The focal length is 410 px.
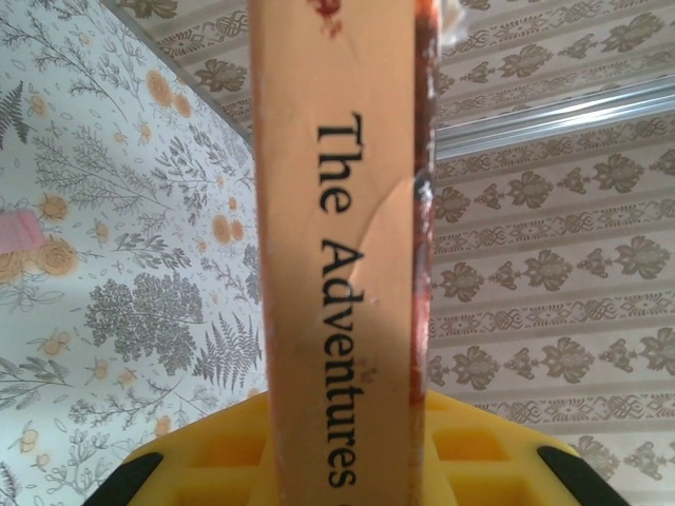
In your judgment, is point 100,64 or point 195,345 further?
point 195,345

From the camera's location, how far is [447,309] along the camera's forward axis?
686mm

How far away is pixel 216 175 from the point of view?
21.78 inches

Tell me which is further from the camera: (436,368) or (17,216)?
(436,368)

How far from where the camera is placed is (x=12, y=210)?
0.940ft

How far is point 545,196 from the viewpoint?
26.84 inches

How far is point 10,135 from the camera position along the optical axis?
294 mm

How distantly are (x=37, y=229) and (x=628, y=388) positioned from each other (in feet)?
2.37

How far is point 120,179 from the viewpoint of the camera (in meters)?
0.39

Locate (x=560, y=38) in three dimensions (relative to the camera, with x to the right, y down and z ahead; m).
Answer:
(0.294, -0.289, 0.545)

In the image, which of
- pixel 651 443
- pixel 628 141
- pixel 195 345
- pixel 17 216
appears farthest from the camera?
pixel 628 141

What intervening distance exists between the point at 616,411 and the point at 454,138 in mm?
496

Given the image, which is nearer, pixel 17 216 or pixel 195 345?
pixel 17 216

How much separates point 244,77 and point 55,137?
0.978ft

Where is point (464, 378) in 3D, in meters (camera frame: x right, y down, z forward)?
(0.196, 0.199, 0.650)

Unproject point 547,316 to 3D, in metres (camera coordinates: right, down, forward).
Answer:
(0.321, 0.098, 0.634)

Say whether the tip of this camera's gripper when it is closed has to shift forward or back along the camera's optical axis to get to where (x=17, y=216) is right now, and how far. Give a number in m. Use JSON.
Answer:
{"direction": "forward", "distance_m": 0.195}

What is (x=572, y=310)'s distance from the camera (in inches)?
24.63

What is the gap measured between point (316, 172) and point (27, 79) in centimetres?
37.9

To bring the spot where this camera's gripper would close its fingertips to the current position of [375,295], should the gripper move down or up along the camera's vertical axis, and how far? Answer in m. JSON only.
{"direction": "up", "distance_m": 0.029}

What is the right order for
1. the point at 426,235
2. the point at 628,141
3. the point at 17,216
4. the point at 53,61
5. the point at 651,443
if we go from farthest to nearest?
the point at 628,141
the point at 651,443
the point at 53,61
the point at 17,216
the point at 426,235

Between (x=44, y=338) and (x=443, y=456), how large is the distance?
323mm

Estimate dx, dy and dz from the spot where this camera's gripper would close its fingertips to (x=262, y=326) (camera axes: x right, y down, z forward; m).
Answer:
(-0.119, 0.073, 0.515)

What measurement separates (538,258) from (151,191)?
0.57m

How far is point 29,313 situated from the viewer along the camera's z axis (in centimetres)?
28.7

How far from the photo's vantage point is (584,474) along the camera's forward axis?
0.188 feet

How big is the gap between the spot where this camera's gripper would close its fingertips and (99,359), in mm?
318
